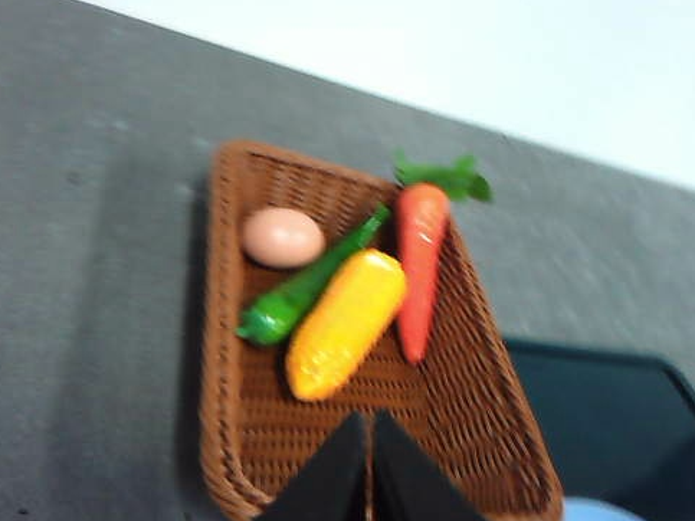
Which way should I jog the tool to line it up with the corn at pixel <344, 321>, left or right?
left
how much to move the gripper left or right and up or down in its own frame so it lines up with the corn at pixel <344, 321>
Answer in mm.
left: 16 millimetres, down: 96 millimetres
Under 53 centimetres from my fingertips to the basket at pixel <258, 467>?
yes
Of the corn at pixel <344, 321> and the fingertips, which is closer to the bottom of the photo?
the fingertips
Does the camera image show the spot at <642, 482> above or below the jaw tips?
below
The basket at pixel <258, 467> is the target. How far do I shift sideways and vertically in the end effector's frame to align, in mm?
left: 61 millimetres, down: 151 millimetres
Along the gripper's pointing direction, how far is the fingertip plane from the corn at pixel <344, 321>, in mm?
approximately 255 millimetres
